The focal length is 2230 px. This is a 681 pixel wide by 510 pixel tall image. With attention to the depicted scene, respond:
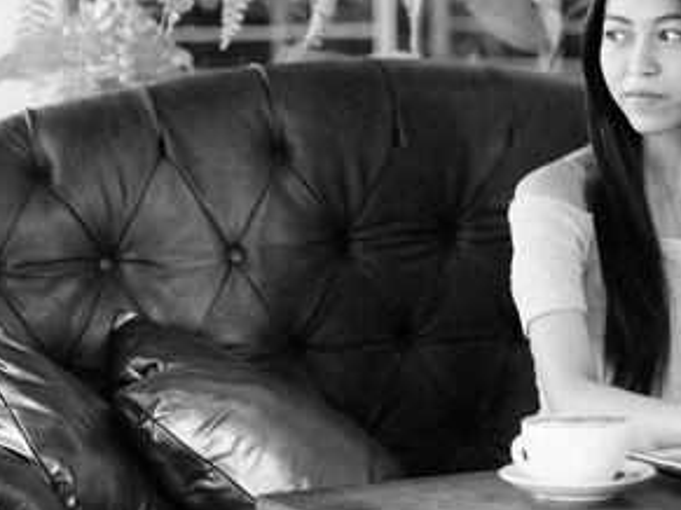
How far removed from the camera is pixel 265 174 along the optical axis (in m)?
2.89

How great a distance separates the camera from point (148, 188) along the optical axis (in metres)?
2.83

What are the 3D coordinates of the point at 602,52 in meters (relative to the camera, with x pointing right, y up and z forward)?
(0.29, 0.22, 2.47)

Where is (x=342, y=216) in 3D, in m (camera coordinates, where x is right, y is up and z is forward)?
(0.00, 0.05, 2.91)

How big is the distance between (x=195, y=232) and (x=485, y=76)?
1.59ft

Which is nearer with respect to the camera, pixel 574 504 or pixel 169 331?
pixel 574 504

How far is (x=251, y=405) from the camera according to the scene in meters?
2.44

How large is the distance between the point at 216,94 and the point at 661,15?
70 centimetres

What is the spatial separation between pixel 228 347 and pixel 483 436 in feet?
1.22

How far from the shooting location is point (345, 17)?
12.3ft

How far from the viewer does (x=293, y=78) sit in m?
2.96

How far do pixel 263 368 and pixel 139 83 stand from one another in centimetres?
51

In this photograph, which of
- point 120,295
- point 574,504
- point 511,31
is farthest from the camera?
point 511,31

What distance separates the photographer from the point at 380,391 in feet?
9.42

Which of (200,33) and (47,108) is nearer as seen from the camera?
(47,108)

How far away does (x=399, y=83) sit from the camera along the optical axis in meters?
2.99

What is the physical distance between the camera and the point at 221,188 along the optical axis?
286 centimetres

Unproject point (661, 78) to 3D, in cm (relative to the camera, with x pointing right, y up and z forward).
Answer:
(35, 19, 241)

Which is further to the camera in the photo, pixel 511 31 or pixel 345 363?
pixel 511 31

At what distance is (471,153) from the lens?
298 centimetres

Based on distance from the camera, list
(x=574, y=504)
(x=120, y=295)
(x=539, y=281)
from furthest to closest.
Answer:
(x=120, y=295)
(x=539, y=281)
(x=574, y=504)

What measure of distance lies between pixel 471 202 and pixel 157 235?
0.43 metres

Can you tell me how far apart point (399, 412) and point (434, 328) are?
123mm
